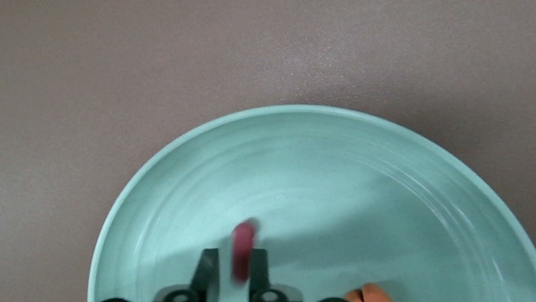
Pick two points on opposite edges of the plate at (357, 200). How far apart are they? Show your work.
Real size ≈ 17.3 cm
Opposite edges: (103, 229), (522, 229)
Apparent size = 522 - 103 = 419 px
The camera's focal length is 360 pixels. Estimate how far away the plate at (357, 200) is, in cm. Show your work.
Depth = focal length × real size / apparent size = 360 × 17.3 / 419 = 14.9 cm
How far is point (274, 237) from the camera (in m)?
0.168
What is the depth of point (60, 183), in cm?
19.4
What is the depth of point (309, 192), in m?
0.163
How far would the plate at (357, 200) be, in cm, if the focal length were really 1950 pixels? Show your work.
Depth = focal length × real size / apparent size = 1950 × 17.3 / 419 = 80.5 cm
